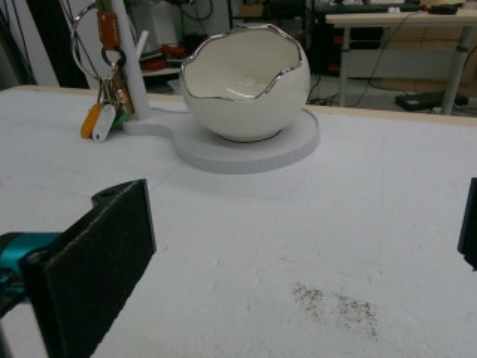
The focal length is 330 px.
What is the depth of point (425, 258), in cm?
22.0
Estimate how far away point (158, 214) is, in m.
0.271
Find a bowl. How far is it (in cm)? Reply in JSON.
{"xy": [246, 72], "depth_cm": 38.3}
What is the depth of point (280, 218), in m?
0.261
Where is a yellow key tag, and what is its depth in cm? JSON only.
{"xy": [88, 126], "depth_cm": 39.8}
